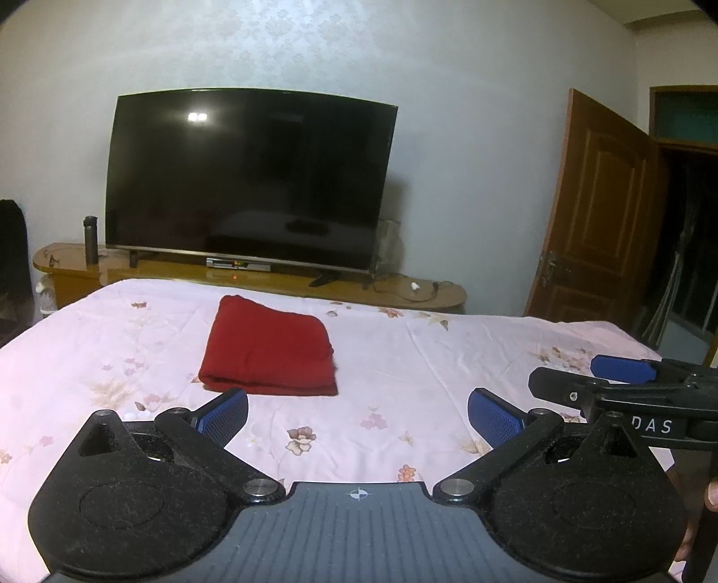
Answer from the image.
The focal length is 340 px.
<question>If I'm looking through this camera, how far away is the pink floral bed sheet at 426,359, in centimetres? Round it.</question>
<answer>72 centimetres, roughly.</answer>
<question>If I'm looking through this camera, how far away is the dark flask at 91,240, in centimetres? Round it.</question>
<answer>112 centimetres, roughly.</answer>
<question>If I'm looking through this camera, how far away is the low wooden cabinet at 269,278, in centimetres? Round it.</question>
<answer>134 centimetres, roughly.</answer>
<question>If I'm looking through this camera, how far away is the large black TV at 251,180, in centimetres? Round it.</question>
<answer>122 centimetres, roughly.</answer>
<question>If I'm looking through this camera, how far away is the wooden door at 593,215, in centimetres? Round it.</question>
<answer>155 centimetres, roughly.</answer>
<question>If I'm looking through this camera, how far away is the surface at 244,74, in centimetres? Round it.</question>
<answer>127 centimetres, roughly.</answer>
